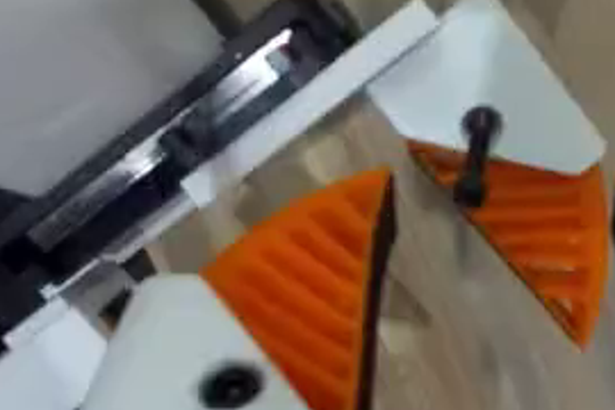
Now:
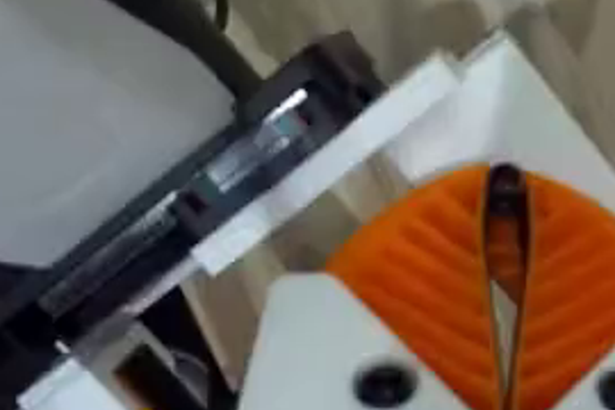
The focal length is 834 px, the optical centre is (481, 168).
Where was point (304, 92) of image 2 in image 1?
[290, 31]
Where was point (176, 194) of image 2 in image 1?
[165, 129]
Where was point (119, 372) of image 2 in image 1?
[103, 314]
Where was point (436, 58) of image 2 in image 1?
[417, 3]
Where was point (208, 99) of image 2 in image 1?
[195, 39]
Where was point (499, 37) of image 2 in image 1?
out of view
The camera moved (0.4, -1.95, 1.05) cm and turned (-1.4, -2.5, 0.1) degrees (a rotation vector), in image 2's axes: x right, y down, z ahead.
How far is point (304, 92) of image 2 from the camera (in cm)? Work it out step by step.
In image 1: (290, 31)
Lens distortion: small
Without the rotation = (290, 31) rotated by (1.4, 2.5, -0.1) degrees = (327, 12)
Disparity in y = 12 − 92 = -80 px
Pixels from centre = 12 − 168 = -156 px
Depth = (focal length × move down − pixels from centre × move ahead) / disparity = (834 × (-1.95) − (-156) × 1.05) / (-80) = (-1626.3 − (-163.8)) / (-80) = -1462.5 / (-80) = 18.3 cm
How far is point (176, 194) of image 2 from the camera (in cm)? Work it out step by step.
In image 1: (165, 129)
Lens distortion: small
Without the rotation = (165, 129) rotated by (1.4, 2.5, -0.1) degrees = (205, 110)
Disparity in y = 110 − 194 = -84 px
Pixels from centre = 110 − 168 = -58 px
Depth = (focal length × move down − pixels from centre × move ahead) / disparity = (834 × (-1.95) − (-58) × 1.05) / (-84) = (-1626.3 − (-60.9)) / (-84) = -1565.4 / (-84) = 18.6 cm
